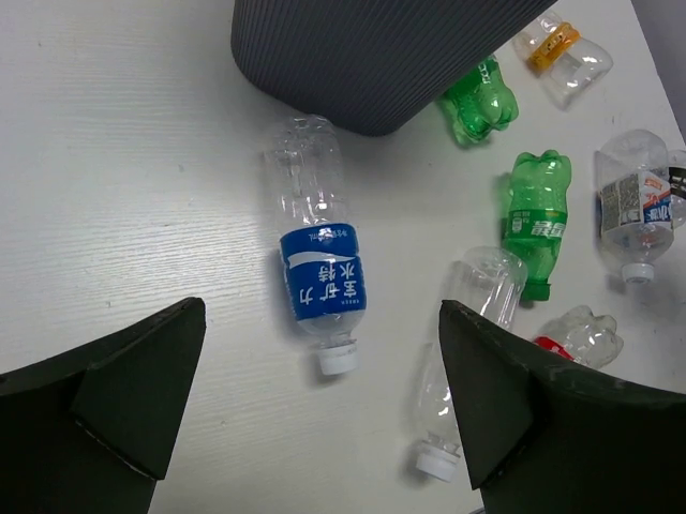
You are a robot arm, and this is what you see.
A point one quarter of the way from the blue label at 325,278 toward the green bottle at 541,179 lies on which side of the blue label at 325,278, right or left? right
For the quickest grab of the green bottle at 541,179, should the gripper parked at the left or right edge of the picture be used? right
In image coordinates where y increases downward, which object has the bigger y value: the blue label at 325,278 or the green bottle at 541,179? the blue label
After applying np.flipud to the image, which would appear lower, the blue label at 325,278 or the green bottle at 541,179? the green bottle
